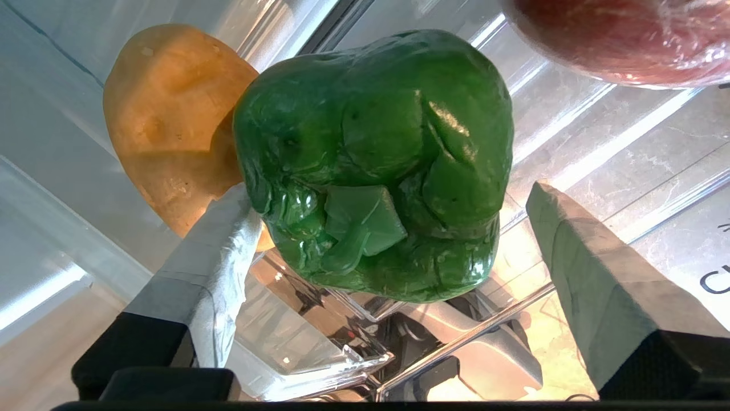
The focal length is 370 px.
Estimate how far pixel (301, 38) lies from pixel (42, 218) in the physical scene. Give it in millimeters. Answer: 157 millimeters
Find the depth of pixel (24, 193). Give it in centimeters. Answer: 16.8 centimeters
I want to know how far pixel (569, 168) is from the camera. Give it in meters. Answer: 0.983 meters
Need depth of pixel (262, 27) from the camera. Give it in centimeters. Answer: 20.4 centimeters
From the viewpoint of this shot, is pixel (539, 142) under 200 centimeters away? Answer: yes
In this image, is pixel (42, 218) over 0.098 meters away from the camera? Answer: yes
